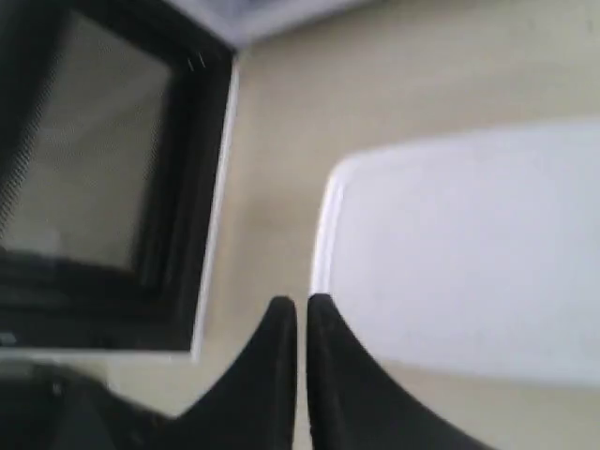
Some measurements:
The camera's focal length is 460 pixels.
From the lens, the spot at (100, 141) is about 41 cm away.
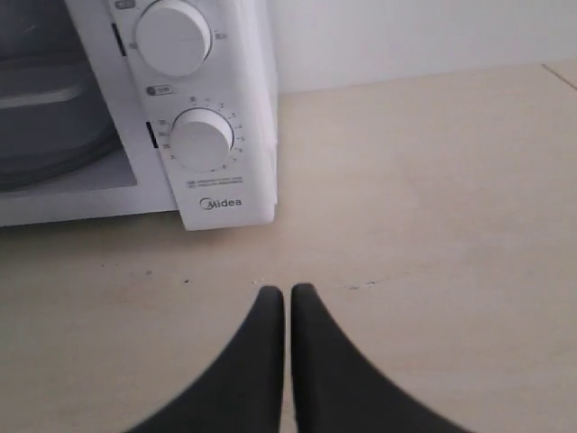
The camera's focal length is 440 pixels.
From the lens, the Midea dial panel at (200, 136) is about 33 cm away.
